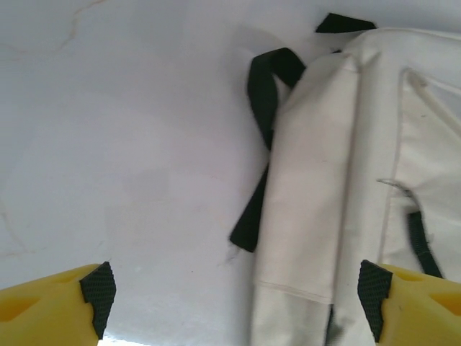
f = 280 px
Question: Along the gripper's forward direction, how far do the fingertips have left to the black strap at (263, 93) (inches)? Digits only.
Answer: 5.6

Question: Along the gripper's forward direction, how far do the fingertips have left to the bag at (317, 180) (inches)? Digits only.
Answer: 4.4

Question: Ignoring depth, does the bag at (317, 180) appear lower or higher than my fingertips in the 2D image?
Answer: higher

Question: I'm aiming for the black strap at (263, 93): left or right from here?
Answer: right

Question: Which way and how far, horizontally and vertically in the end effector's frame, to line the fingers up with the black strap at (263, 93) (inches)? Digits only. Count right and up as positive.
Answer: +0.8, +1.4

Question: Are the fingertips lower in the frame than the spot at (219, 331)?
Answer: no

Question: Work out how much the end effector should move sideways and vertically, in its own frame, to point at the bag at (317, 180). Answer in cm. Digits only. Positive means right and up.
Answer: +6.0, -2.2

